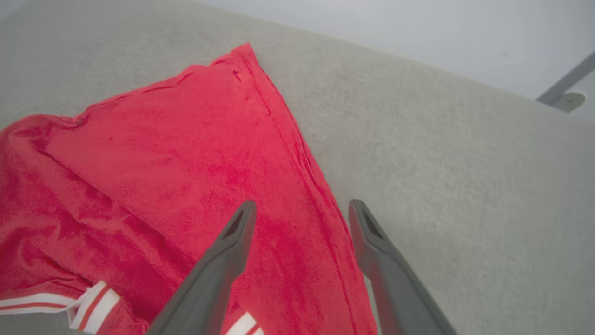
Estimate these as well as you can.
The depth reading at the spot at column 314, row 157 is 228 millimeters.
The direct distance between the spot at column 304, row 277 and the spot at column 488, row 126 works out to 254 millimeters.
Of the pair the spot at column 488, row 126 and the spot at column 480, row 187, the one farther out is the spot at column 488, row 126.
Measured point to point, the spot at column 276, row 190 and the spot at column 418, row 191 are 132 millimeters apart.
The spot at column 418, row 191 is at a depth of 214 millimeters.
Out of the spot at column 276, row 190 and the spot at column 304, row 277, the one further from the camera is the spot at column 276, row 190.
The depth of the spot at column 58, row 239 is 195 millimeters.
